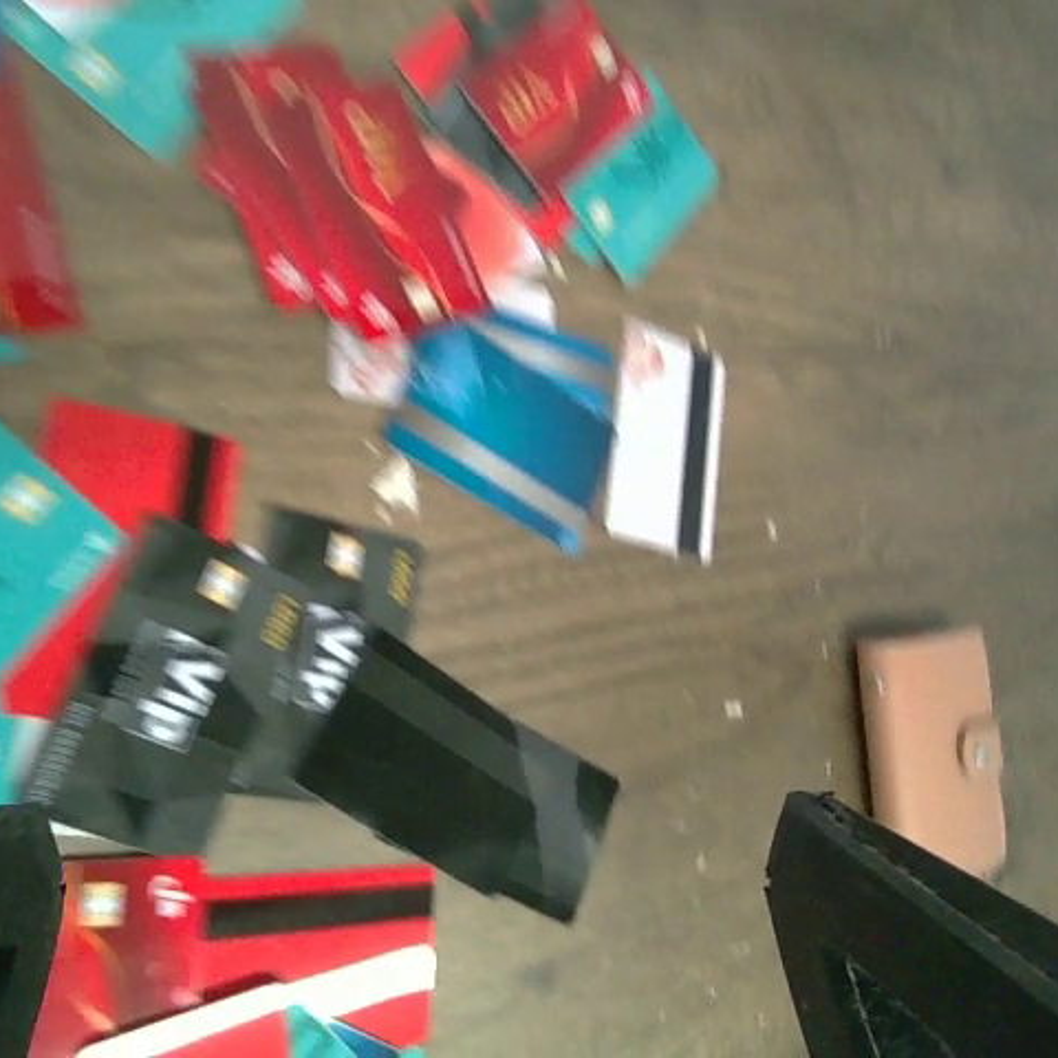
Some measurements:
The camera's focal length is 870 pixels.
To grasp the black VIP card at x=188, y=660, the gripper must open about 52 mm.
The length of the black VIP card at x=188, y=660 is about 86 mm.
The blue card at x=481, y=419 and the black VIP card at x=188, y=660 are 128 mm apart.
